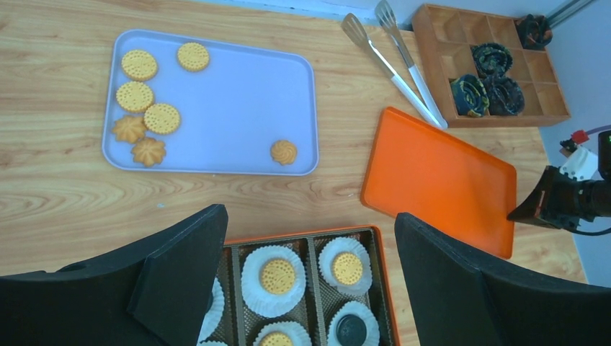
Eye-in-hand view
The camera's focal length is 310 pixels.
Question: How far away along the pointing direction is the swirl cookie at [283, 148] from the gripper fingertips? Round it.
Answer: In the pointing direction, the distance still to close between the jaws and the swirl cookie at [283, 148] is 27 cm.

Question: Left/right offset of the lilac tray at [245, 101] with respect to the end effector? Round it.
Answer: Measured left/right from the fingertips, the lilac tray at [245, 101] sits 11 cm left.

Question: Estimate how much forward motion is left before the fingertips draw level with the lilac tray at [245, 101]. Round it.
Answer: Counting only the direction the gripper points, the lilac tray at [245, 101] is ahead of the jaw tips by 33 cm.

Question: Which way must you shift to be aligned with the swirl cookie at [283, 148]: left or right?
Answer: Relative to the end effector, the swirl cookie at [283, 148] falls on the left.

